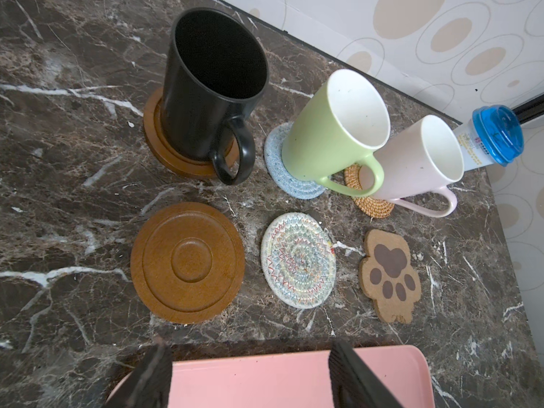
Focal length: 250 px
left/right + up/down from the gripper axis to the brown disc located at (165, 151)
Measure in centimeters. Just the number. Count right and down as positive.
(-8.7, -3.2)
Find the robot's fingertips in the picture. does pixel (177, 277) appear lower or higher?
higher
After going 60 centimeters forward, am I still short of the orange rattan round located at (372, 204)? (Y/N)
N
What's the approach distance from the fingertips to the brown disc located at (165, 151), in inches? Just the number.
7.5
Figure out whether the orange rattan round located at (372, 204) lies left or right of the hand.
right
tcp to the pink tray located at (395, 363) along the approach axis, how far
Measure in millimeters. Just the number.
141
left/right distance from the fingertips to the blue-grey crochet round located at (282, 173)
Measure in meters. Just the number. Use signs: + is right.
0.042
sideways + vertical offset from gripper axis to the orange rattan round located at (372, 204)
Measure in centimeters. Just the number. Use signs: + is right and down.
(18.5, 6.2)
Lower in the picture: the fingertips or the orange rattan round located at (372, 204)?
the fingertips
